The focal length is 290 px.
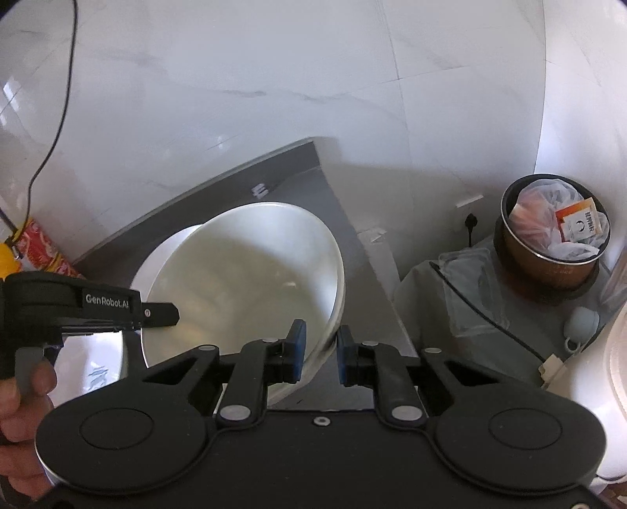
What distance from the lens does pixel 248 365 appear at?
79 millimetres

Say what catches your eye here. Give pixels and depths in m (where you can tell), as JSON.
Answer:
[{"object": "round bin", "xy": [557, 235], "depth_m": 0.366}, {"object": "white appliance", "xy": [604, 392]}, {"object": "black cable", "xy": [63, 117]}]

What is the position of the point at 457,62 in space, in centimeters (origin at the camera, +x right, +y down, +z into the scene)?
(22.9, -33.4, 36.7)

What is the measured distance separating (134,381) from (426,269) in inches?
22.45

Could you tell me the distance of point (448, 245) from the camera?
0.71 m

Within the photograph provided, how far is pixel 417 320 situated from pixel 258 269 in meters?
0.43

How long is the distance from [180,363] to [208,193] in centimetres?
39.9

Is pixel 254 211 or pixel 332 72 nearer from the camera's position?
pixel 254 211

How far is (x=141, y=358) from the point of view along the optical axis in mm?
298

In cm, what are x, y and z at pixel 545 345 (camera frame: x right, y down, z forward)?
(38.1, 14.4, 37.2)

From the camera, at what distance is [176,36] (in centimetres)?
25.7

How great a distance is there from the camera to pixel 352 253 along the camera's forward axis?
1.033 feet

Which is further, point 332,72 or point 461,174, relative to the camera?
point 461,174

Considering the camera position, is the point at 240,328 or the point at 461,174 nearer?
the point at 240,328

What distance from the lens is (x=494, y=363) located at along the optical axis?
1.319 ft

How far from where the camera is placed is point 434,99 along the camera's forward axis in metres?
0.41

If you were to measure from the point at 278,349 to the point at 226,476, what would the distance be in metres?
0.06

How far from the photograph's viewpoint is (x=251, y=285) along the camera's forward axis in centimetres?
21.1
